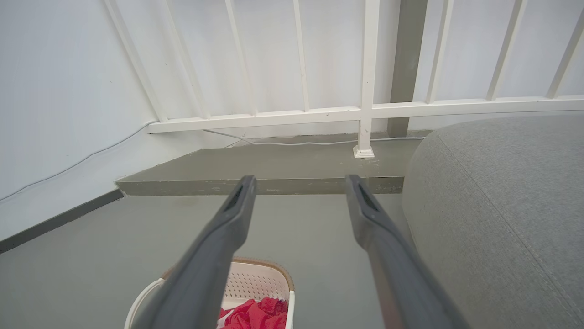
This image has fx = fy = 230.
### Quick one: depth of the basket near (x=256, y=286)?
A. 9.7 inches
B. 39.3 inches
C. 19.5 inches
C.

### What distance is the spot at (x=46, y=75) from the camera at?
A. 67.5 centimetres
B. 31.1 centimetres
A.

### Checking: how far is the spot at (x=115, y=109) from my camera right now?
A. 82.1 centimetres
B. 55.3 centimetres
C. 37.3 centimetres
A.

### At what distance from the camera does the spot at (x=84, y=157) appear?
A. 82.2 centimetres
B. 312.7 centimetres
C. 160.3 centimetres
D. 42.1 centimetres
A.

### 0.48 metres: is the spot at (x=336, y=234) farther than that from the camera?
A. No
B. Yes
B.

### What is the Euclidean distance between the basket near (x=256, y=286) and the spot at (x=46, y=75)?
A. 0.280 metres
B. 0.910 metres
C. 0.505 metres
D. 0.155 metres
B.

